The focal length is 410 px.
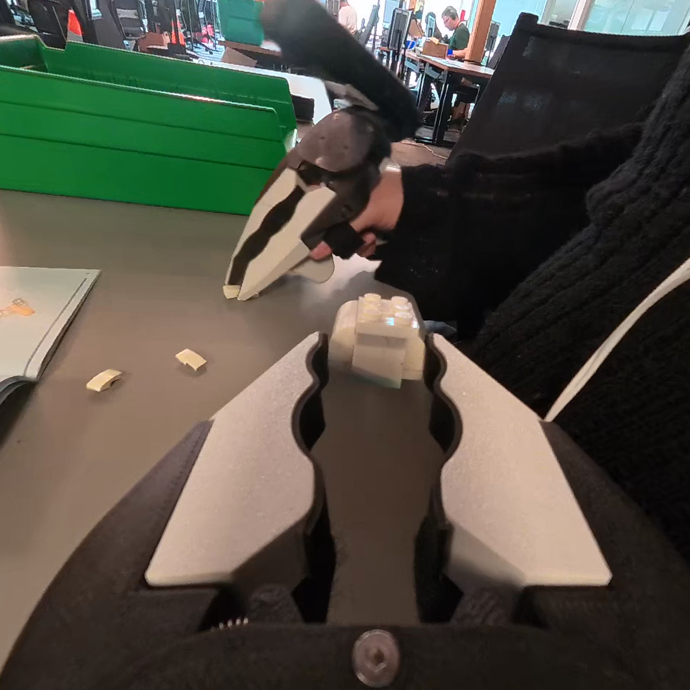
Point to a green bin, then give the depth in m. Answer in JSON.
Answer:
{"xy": [105, 139], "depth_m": 0.403}

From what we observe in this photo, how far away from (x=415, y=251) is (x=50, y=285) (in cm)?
27.1

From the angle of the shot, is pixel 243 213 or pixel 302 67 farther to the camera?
pixel 243 213

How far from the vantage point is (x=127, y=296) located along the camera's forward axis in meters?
0.31

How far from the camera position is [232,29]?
136.49 inches

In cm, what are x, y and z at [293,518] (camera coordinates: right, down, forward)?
(-0.9, 3.1, 7.0)

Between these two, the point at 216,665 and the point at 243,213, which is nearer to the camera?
the point at 216,665

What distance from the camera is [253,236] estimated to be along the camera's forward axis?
1.058 ft

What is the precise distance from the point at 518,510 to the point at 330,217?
25.5 centimetres

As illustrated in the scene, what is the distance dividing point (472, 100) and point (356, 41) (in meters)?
5.32

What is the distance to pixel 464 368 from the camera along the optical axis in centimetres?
11.0

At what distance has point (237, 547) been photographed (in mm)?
66

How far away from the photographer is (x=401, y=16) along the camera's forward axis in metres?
4.27

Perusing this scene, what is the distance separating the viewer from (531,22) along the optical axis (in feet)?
2.79

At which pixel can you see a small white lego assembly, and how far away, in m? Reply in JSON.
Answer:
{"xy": [382, 321], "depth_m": 0.123}

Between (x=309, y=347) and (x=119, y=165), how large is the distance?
39.0 centimetres

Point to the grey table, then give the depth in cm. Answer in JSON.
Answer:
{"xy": [131, 250], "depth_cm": 36.8}

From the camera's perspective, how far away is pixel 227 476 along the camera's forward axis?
80mm

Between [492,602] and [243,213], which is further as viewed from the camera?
[243,213]

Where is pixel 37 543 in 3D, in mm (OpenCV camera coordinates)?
(-120, 80, 167)
